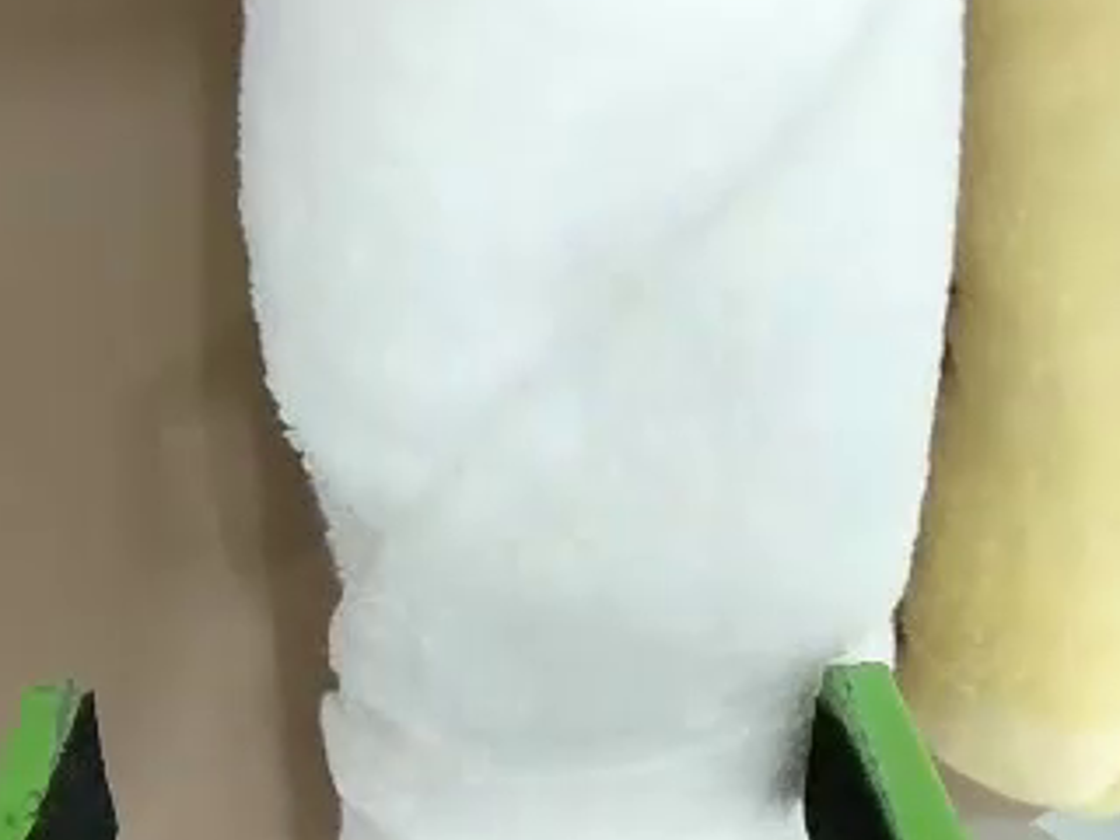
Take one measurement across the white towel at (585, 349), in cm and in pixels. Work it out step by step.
True span ~ 8.1 cm
Edge pixels: (259, 338), (941, 361)
Apparent span = sqrt((941 - 259)**2 + (361 - 338)**2) = 682 px
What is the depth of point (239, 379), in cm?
18.0
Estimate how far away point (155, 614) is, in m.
0.182
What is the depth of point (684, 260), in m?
0.127
